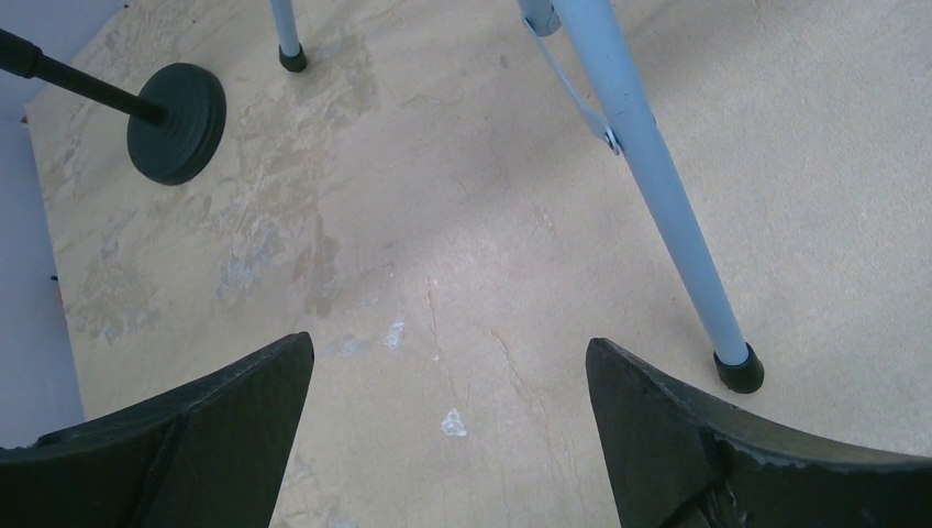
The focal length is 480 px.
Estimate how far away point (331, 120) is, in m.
0.363
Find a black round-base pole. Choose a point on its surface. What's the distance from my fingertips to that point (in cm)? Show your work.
Where the fingertips would meet: pixel (448, 344), depth ~ 14.8 cm
Black round-base pole: pixel (742, 376), depth ~ 22.1 cm
Forward = object depth - fingertip depth = 22.1 - 14.8 = 7.3 cm
Right of the fingertips ~ 13.4 cm
Down from the fingertips ~ 2.8 cm
Distance = sqrt(forward**2 + right**2 + down**2) = sqrt(7.3**2 + 13.4**2 + 2.8**2) = 15.5 cm
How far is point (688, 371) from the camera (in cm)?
24.8
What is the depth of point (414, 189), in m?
0.326
